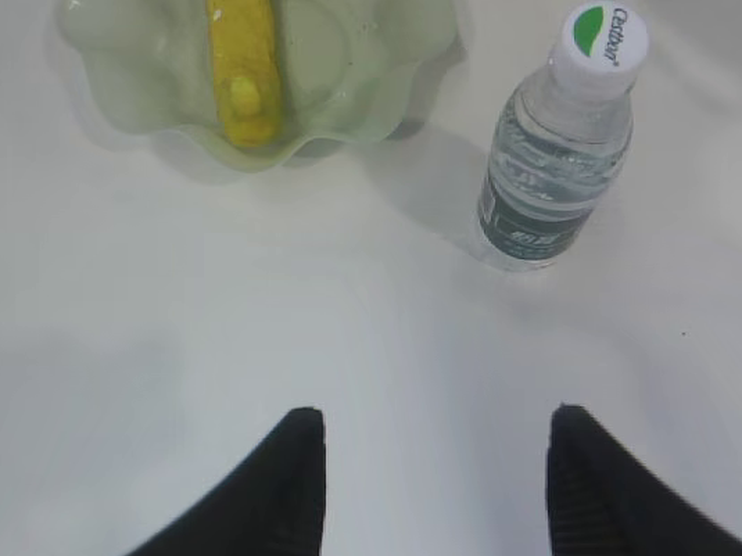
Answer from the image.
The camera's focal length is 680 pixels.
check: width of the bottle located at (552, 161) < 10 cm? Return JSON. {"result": true}
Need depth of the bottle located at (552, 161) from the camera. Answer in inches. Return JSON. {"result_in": 11.2}
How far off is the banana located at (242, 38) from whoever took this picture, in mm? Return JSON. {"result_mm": 397}
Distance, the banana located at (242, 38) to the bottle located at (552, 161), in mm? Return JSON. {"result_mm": 215}
